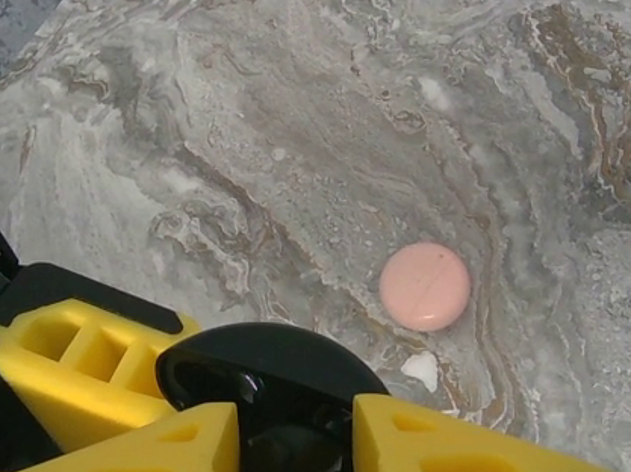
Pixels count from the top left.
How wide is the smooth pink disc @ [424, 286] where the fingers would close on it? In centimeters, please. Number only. 4.9
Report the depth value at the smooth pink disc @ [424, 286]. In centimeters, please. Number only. 31.8
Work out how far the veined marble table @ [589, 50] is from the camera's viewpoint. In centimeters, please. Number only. 36.1
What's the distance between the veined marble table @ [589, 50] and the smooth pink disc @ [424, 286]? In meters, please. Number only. 0.183
